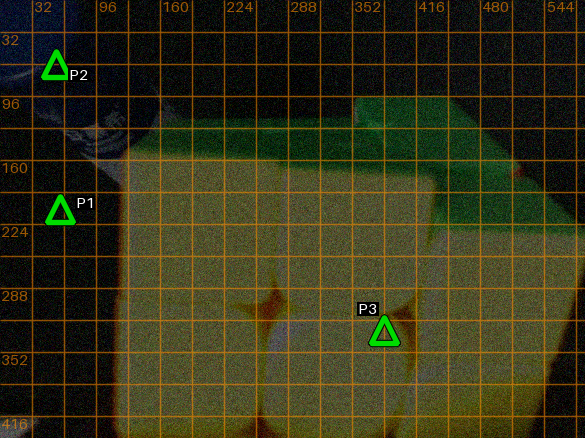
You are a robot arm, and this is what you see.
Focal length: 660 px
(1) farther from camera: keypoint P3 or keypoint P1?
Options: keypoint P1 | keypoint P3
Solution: keypoint P1
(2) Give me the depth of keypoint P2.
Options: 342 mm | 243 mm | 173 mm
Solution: 243 mm
